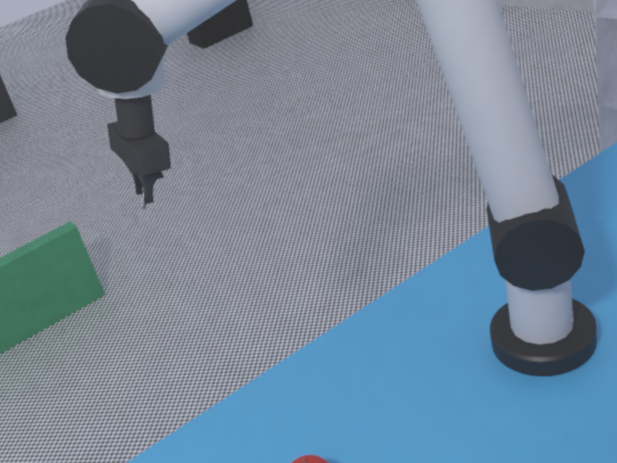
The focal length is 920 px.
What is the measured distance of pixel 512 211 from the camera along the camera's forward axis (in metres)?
1.119

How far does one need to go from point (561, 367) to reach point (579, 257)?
0.174m

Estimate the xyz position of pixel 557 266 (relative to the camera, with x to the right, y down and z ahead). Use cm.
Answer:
(30.8, 4.3, 113.5)

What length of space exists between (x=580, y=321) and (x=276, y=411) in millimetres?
436

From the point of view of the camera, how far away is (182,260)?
9.080ft

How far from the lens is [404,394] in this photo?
1.256 m

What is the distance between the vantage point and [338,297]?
2.460 m

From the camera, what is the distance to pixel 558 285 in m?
1.151

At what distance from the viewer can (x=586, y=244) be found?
1.442 metres

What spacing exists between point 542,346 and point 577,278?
0.645 ft

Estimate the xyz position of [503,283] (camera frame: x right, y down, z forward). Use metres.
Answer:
(0.298, 0.079, 1.408)

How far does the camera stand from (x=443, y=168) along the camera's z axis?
2.892 m

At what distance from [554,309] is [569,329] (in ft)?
0.180

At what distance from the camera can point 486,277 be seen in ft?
4.681

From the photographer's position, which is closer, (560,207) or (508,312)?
(560,207)

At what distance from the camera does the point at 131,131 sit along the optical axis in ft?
3.684

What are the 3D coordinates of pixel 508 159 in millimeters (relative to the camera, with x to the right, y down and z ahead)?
(234, -85, 1075)

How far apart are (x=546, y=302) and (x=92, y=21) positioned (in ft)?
2.172

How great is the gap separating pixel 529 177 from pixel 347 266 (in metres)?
1.494
